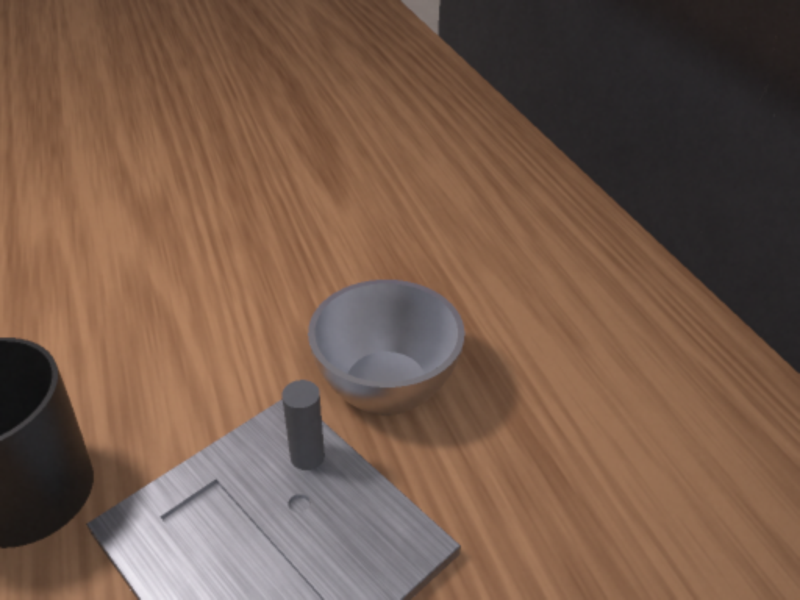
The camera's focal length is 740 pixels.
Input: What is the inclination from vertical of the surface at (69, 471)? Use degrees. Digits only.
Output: 3
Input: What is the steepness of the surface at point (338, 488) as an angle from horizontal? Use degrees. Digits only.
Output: 0
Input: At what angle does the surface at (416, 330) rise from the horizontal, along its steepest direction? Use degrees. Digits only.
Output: 63
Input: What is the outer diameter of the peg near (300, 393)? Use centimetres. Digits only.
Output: 1.9
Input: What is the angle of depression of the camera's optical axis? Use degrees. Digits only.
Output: 41
